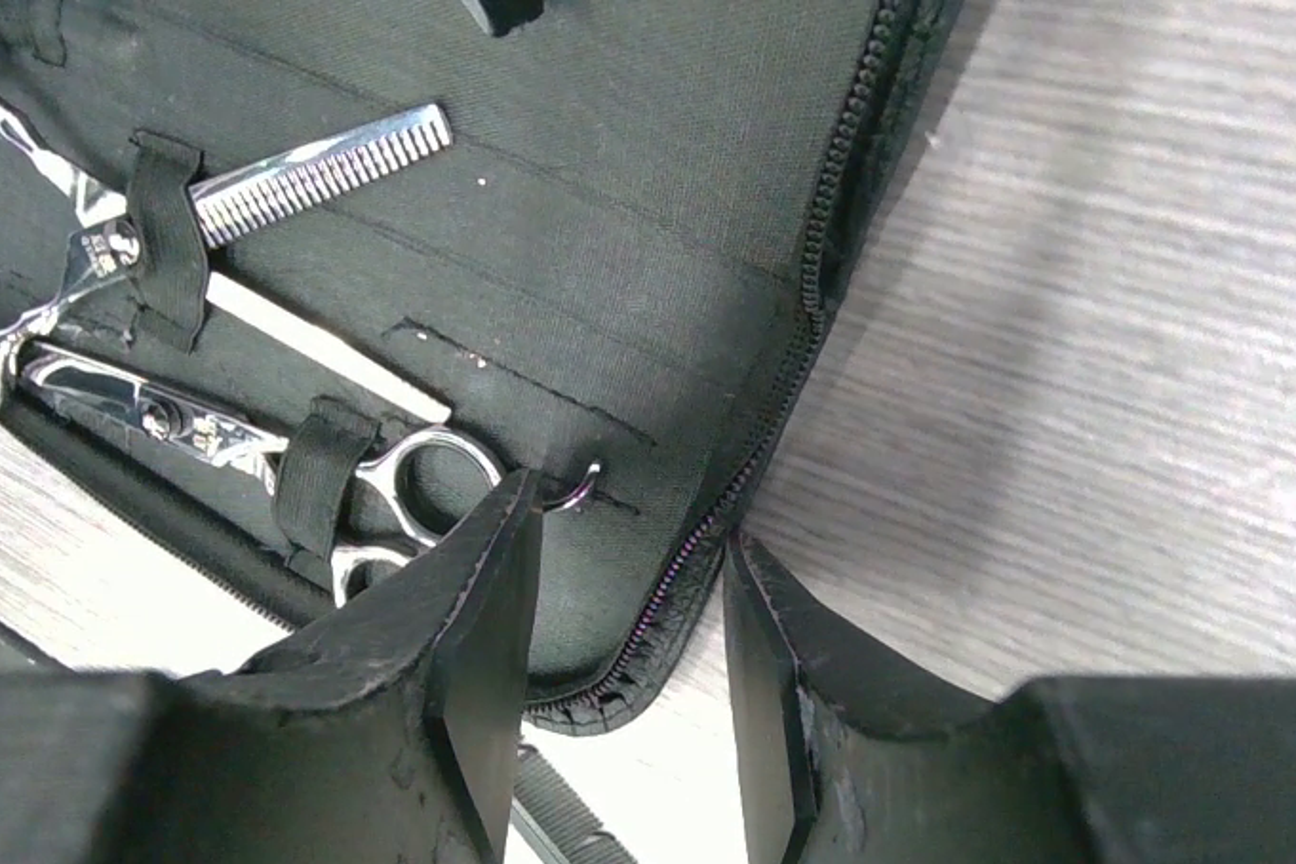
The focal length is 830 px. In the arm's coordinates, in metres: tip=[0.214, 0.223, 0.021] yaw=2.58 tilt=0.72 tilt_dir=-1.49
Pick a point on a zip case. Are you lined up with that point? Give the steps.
Zip case: pixel (581, 265)
Spot straight below the gripper: (651, 542)
Offset right in the picture ≈ -0.013 m
Offset up in the picture ≈ 0.050 m
Picture right, in the arm's axes = (cos(yaw), sin(yaw)) = (cos(2.58), sin(2.58)) = (-0.846, 0.533)
Picture up, in the arm's axes = (-sin(yaw), cos(yaw)) = (-0.533, -0.846)
Move = offset right × picture right + offset up × picture up = -0.013 × (-0.846, 0.533) + 0.050 × (-0.533, -0.846) = (-0.016, -0.049) m
Goal = tip + move = (0.214, 0.223) + (-0.016, -0.049) = (0.198, 0.174) m
Length of the move = √((-0.016)² + (-0.049)²) = 0.052 m
Lined up (within 0.02 m)? 0.052 ≥ 0.02, so no
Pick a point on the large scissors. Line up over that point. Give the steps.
Large scissors: pixel (333, 162)
Spot straight below the gripper: (651, 542)
Offset right in the picture ≈ -0.062 m
Offset up in the picture ≈ 0.067 m
Picture right, in the arm's axes = (cos(yaw), sin(yaw)) = (cos(2.58), sin(2.58)) = (-0.846, 0.533)
Picture up, in the arm's axes = (-sin(yaw), cos(yaw)) = (-0.533, -0.846)
Move = offset right × picture right + offset up × picture up = -0.062 × (-0.846, 0.533) + 0.067 × (-0.533, -0.846) = (0.017, -0.090) m
Goal = tip + move = (0.214, 0.223) + (0.017, -0.090) = (0.231, 0.133) m
Length of the move = √(0.017² + (-0.090)²) = 0.092 m
Lined up to begin with (within 0.02 m)? 0.092 ≥ 0.02, so no
